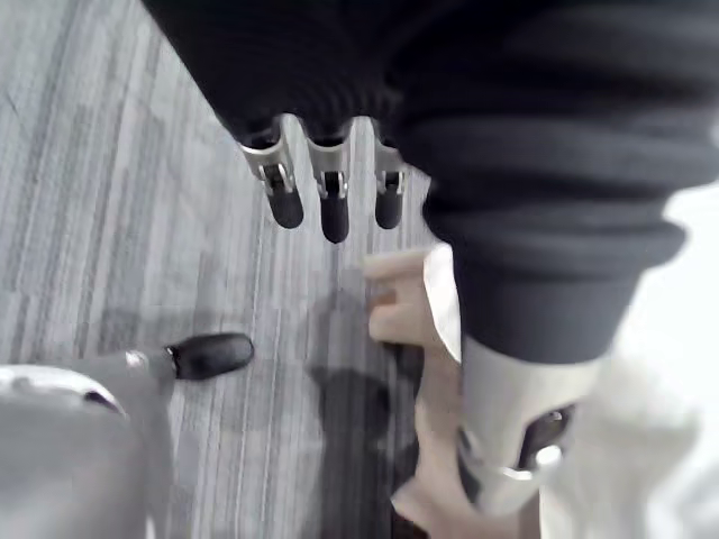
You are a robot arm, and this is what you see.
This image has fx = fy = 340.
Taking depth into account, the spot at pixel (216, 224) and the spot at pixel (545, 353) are 627 millimetres apart.
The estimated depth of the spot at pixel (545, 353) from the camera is 63 millimetres.
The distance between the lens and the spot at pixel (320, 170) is 148 millimetres.
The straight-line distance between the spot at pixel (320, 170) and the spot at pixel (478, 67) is 108 millimetres.
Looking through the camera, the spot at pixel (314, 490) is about 622 millimetres away.
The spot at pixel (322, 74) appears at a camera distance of 70 millimetres.
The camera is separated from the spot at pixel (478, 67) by 48 millimetres.
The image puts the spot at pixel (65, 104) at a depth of 529 millimetres.
